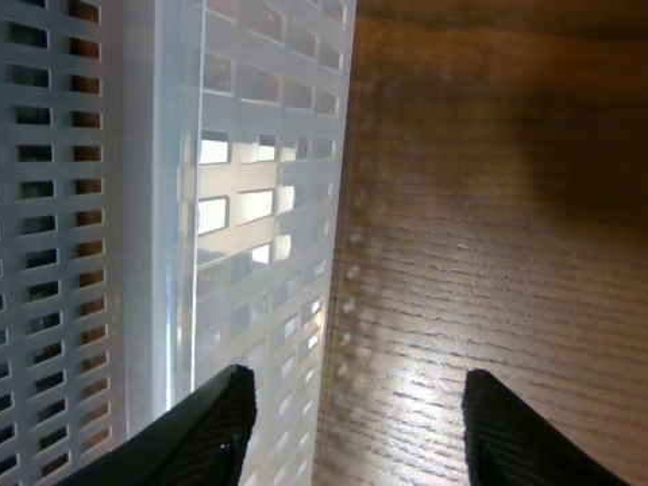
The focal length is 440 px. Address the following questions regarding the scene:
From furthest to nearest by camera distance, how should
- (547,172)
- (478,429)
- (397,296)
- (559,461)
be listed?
(397,296)
(547,172)
(478,429)
(559,461)

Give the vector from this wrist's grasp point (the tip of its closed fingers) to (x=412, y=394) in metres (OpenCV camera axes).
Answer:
(0.026, 0.023, 0.068)

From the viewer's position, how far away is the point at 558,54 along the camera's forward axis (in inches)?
4.82

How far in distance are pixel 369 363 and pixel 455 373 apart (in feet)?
0.107

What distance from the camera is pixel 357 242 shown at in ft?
0.526

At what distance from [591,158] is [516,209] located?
26 millimetres

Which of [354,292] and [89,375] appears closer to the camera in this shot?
[354,292]

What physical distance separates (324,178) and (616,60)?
0.314 feet

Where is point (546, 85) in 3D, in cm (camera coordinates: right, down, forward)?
(6.6, -4.7, 12.5)

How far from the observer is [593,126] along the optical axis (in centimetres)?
12.2

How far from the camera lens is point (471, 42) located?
13.2 cm

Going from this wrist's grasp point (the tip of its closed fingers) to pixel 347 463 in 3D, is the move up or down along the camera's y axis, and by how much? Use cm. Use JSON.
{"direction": "down", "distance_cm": 5.7}

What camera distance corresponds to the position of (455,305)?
14.9cm

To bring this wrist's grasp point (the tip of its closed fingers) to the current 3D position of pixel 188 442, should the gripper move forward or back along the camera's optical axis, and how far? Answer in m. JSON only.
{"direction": "back", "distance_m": 0.027}

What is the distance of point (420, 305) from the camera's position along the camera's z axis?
0.507ft

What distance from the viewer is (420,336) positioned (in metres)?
0.157

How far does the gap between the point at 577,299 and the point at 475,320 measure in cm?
3.3

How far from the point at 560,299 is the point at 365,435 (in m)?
0.093

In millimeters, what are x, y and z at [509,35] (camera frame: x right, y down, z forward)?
(56, -62, 127)

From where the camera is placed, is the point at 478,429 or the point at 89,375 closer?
the point at 478,429

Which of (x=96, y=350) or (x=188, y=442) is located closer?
(x=188, y=442)

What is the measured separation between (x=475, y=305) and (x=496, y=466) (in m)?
0.074

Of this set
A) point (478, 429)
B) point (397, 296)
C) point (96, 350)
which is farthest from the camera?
point (96, 350)

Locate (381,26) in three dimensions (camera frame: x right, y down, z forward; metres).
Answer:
(0.019, -0.071, 0.142)

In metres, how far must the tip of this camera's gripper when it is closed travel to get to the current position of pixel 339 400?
0.087

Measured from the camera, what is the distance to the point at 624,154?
0.393 feet

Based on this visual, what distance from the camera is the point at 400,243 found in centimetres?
15.4
